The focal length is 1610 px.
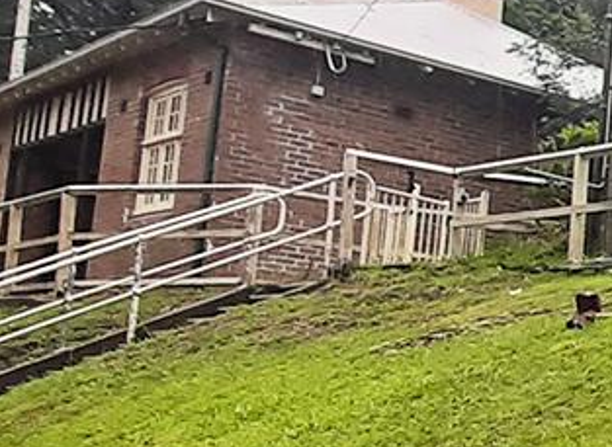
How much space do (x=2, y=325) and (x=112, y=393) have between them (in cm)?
218

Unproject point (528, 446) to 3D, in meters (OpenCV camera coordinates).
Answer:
(0.96, 0.95, 7.01)

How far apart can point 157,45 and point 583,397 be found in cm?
1135

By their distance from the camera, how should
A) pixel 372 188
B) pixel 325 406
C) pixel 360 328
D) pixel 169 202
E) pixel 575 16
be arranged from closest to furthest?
pixel 325 406, pixel 360 328, pixel 372 188, pixel 169 202, pixel 575 16

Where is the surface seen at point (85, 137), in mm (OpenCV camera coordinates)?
(-3003, -1168, 21838)

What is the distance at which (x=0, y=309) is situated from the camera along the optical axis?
16333 mm

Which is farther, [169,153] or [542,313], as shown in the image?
[169,153]

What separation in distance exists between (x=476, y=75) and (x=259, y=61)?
257 centimetres

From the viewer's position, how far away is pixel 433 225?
14.8 m

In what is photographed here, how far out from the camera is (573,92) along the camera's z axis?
59.6ft

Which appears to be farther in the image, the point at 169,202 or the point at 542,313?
the point at 169,202

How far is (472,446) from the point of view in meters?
7.31

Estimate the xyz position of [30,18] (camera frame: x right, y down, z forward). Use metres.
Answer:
(-6.64, -4.93, 38.46)

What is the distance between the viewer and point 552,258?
12895 mm

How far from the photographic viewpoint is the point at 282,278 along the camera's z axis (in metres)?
15.1

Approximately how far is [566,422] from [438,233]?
7.61 meters

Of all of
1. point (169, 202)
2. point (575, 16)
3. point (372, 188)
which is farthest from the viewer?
point (575, 16)

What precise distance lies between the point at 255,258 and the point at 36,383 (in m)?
2.79

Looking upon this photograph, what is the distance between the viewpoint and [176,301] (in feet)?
46.5

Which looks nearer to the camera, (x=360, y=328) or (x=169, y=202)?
(x=360, y=328)

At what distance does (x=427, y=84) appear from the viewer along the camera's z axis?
1787 cm

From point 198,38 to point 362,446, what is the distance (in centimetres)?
997

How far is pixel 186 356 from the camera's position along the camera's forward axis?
11257mm
